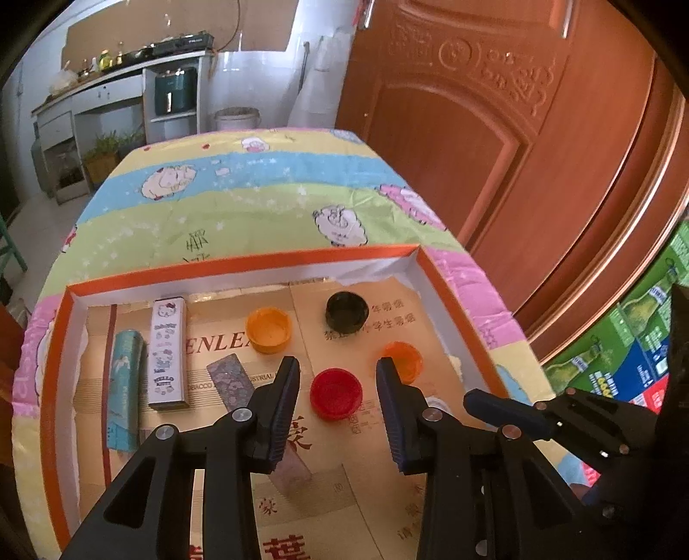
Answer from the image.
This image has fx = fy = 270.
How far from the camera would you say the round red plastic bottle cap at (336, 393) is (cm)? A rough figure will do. 15 cm or so.
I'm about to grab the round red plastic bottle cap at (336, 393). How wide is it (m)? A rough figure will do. roughly 0.03 m
